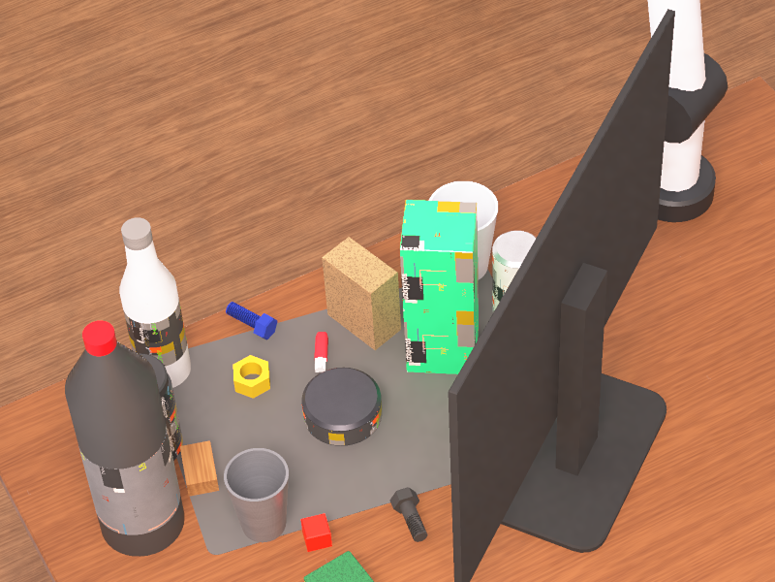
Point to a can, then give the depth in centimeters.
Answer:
[342, 406], 220.4 centimeters

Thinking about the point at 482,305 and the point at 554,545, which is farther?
the point at 482,305

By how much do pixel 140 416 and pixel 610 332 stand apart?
58.7 cm

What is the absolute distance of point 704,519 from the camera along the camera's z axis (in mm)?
2136

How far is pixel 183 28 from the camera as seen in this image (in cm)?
376.9

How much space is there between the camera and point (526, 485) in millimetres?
2159

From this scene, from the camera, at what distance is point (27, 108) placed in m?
3.65

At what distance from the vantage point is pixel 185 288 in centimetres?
336.8

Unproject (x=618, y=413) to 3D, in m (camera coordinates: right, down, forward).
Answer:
(0.247, 0.131, 2.214)

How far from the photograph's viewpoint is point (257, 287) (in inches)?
132.40

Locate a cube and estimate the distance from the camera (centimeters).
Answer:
(316, 533), 211.4 centimeters

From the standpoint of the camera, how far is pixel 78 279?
3390 millimetres

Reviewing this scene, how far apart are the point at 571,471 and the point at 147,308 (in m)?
0.47

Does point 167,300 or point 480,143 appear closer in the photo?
point 167,300

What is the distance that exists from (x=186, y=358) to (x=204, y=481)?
0.16 metres

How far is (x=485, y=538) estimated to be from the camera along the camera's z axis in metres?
1.99

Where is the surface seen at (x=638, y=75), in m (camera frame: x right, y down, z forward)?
(0.239, -0.205, 1.972)

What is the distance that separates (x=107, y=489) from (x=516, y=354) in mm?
451
